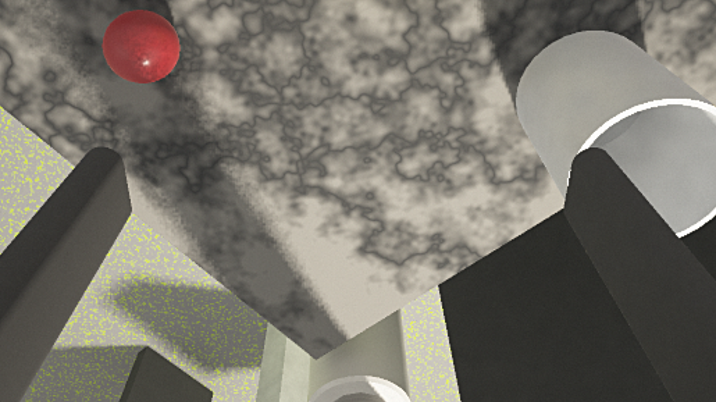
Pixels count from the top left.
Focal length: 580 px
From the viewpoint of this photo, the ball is 32.3 cm away.
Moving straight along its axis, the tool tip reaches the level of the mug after 24.7 cm.
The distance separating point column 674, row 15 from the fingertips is 34.0 cm.
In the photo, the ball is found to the left of the gripper.
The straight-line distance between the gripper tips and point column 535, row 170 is 34.2 cm.
